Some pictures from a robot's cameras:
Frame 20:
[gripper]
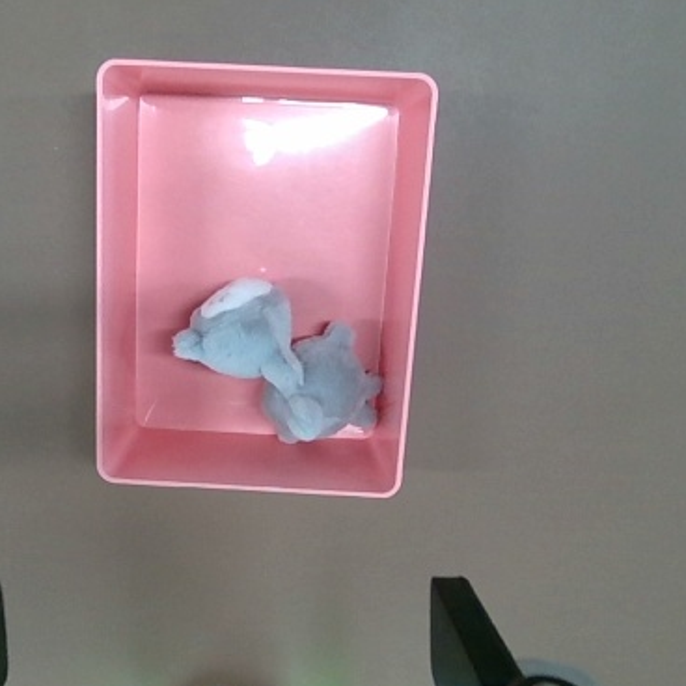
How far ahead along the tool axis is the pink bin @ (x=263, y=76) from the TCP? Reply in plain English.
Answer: 39.3 cm.
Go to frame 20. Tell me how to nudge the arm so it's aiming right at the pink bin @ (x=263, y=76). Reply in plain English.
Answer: 1.3 cm right and 20.1 cm up, then it's aligned.
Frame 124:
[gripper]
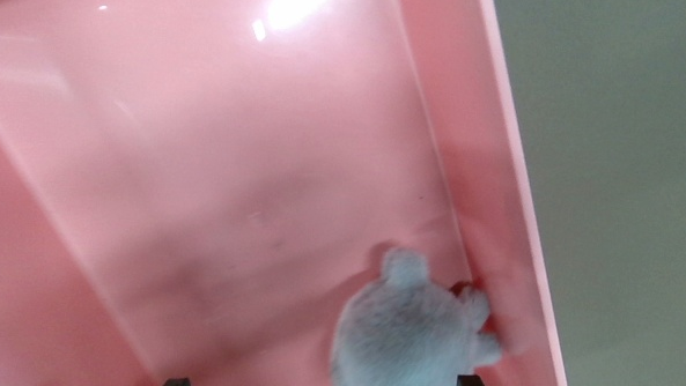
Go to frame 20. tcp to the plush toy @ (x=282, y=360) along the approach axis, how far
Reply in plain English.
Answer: 40.9 cm.
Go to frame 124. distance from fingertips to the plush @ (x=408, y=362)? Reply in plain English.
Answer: My estimate: 6.9 cm.
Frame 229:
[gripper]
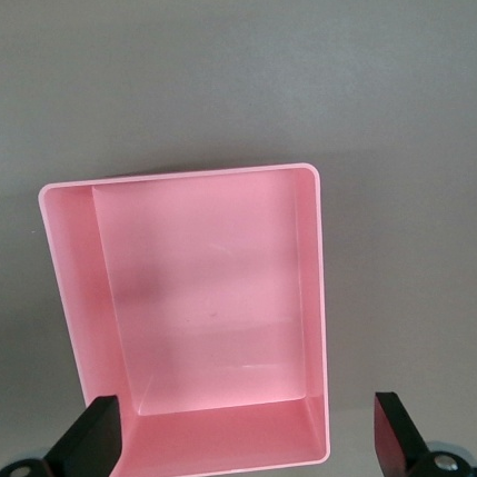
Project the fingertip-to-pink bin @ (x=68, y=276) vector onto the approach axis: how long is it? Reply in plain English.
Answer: 24.3 cm or so.
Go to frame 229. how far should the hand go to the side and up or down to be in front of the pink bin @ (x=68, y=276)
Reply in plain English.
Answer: Slide 18.2 cm left and 0.2 cm up.
